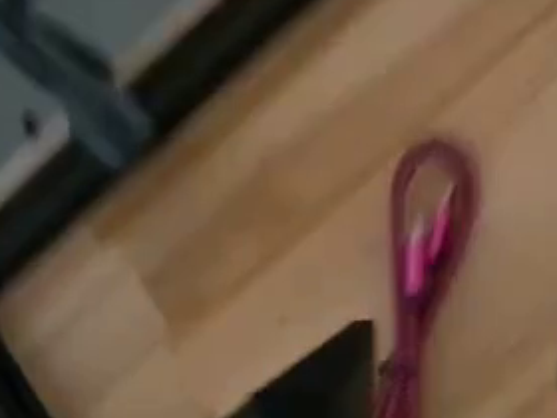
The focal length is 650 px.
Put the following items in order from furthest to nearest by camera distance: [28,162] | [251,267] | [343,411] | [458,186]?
[28,162] > [251,267] > [458,186] > [343,411]

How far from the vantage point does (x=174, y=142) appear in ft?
0.874

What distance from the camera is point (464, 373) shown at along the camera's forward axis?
0.679 ft

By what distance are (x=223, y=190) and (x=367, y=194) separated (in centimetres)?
5.6

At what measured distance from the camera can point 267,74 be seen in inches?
10.07

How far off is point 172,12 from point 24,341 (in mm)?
141

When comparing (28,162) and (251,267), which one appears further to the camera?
(28,162)

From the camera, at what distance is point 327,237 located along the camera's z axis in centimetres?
23.5

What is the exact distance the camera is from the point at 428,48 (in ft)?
0.760

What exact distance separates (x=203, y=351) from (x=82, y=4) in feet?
0.491

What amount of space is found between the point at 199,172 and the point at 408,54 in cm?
9.1

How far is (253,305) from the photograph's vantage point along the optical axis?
242 millimetres

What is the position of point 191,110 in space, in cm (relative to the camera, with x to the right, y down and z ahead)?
(-3.1, -3.7, 26.3)

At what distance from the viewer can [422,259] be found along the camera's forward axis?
0.714ft

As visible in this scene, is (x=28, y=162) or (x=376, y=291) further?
(x=28, y=162)

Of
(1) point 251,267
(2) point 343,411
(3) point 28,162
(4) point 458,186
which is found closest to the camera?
(2) point 343,411

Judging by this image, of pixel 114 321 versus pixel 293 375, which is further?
pixel 114 321

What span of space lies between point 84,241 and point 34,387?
0.059 meters

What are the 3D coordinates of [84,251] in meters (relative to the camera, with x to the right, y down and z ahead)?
(-0.074, 0.017, 0.274)

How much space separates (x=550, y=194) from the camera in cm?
20.5

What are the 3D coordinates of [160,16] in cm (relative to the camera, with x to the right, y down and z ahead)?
(-4.4, -7.4, 27.2)

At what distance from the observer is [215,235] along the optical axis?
0.253 meters

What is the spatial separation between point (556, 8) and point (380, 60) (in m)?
0.065
